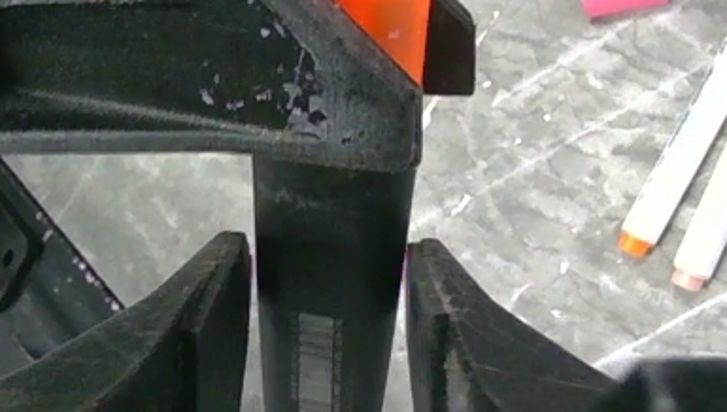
Q: Checking: how far is the point at (x=142, y=182) from my camera right now?
A: 24.9 in
B: 16.5 in
C: 56.7 in
D: 37.6 in
A: B
Q: From the point at (x=318, y=314), how far is the point at (x=484, y=93)?
A: 8.1 in
B: 4.1 in
C: 5.8 in
A: A
Q: Tell me if the point at (x=318, y=314) is beyond 3.6 in from the camera.
A: Yes
B: No
A: A
Q: Report the depth value at the point at (x=471, y=0).
A: 13.2 in
B: 59.1 in
C: 27.9 in
A: A
Q: Tell me the distance from the viewpoint to the point at (x=63, y=250).
A: 17.5 in
B: 54.0 in
C: 30.7 in
D: 94.8 in
A: A
